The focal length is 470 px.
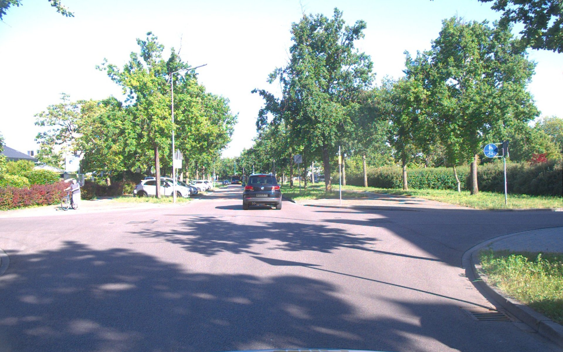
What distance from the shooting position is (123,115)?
31.5 metres

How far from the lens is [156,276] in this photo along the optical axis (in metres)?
7.32

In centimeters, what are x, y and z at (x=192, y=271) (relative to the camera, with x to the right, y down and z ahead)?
(-150, 151, 763)

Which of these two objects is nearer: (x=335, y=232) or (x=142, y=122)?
(x=335, y=232)

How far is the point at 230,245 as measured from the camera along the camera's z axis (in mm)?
10119

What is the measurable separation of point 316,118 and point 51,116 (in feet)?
80.1

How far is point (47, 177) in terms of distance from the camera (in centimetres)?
3315

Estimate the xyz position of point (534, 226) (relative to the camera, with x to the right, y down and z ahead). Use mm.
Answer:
(7048, 1434, 13437)

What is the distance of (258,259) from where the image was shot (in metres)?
8.47

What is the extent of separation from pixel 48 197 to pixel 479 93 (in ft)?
82.2

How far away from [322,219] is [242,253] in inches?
273

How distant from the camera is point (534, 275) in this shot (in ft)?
21.6

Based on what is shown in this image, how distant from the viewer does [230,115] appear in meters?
49.3

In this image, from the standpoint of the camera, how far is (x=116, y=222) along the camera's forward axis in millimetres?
16581

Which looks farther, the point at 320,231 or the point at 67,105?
the point at 67,105

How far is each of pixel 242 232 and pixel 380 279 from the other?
6.22 m

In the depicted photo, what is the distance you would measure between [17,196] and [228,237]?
19.4m

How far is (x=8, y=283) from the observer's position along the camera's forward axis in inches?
298

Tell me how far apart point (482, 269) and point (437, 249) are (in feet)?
7.87

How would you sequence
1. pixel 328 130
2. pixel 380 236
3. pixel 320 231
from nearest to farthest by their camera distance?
pixel 380 236
pixel 320 231
pixel 328 130

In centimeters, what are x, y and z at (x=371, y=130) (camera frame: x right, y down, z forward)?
(676, -318, 3756)

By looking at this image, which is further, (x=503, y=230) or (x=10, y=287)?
(x=503, y=230)

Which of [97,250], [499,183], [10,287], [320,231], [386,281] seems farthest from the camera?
[499,183]
